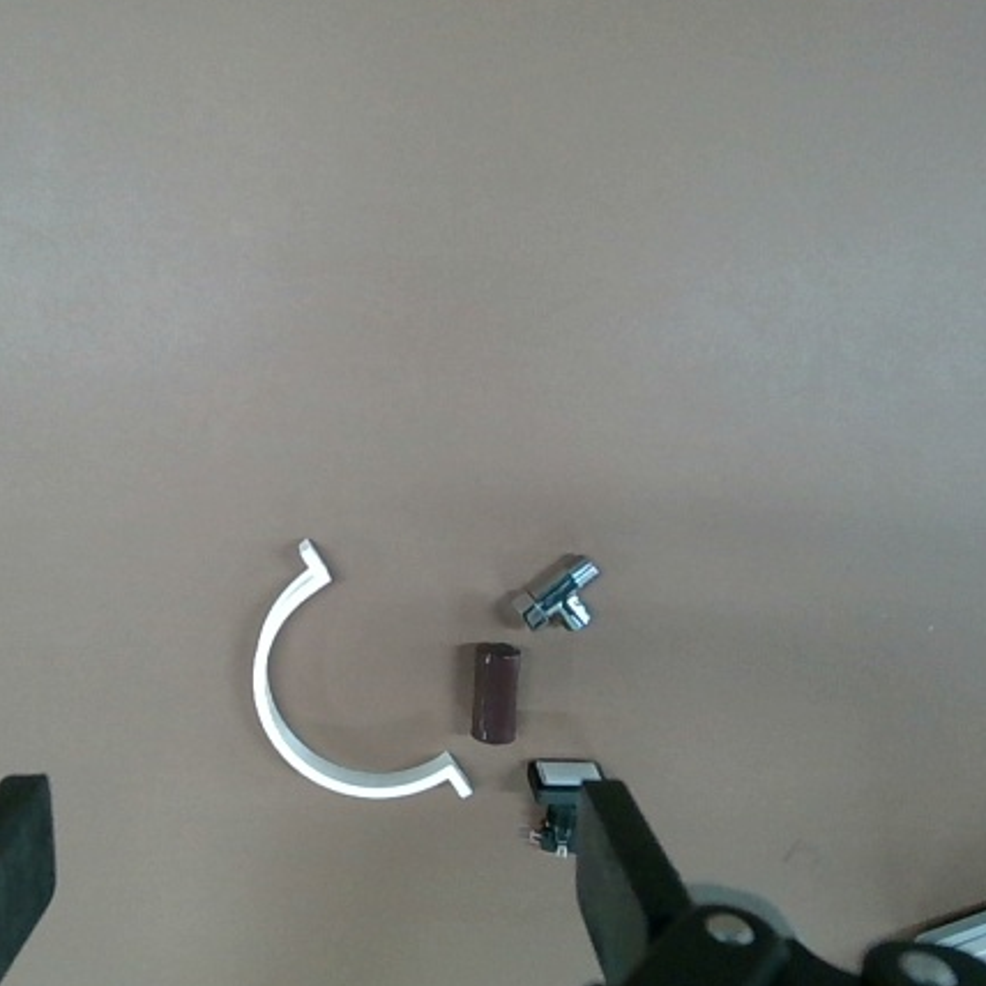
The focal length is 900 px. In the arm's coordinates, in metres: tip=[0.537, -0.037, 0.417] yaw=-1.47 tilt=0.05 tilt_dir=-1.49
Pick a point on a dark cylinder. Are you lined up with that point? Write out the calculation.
Dark cylinder: at (494, 699)
Going straight down, the gripper lands at: (323, 530)
Offset right in the picture ≈ 0.107 m
Offset up in the picture ≈ -0.111 m
Picture right, in the arm's axes = (cos(yaw), sin(yaw)) = (cos(-1.47), sin(-1.47)) = (0.101, -0.995)
Picture up, in the arm's axes = (-sin(yaw), cos(yaw)) = (0.995, 0.101)
Move = offset right × picture right + offset up × picture up = 0.107 × (0.101, -0.995) + (-0.111) × (0.995, 0.101) = (-0.100, -0.118) m
New position = tip + move = (0.537, -0.037) + (-0.100, -0.118) = (0.437, -0.155) m
Distance to move = √((-0.100)² + (-0.118)²) = 0.155 m
Lined up (within 0.02 m)? 0.155 ≥ 0.02, so no
